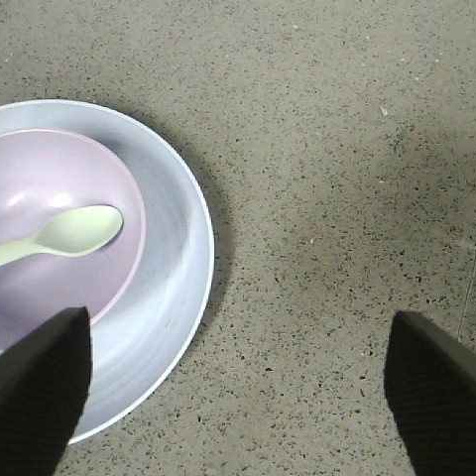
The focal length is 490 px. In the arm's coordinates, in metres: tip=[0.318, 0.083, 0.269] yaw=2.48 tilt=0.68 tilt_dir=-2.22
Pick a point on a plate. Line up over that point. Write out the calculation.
Plate: pixel (174, 249)
Going straight down, the gripper lands at: (239, 366)
Error right in the image ≈ -0.045 m
Error up in the image ≈ 0.075 m
Image right, in the arm's axes = (cos(yaw), sin(yaw)) = (cos(2.48), sin(2.48)) = (-0.789, 0.614)
Image up, in the arm's axes = (-sin(yaw), cos(yaw)) = (-0.614, -0.789)
Move = error right × image right + error up × image up = -0.045 × (-0.789, 0.614) + 0.075 × (-0.614, -0.789) = (-0.011, -0.087) m
New position = tip + move = (0.318, 0.083) + (-0.011, -0.087) = (0.307, -0.004) m
Length of the move = √((-0.011)² + (-0.087)²) = 0.088 m
Lined up to begin with (within 0.02 m)? 0.088 ≥ 0.02, so no
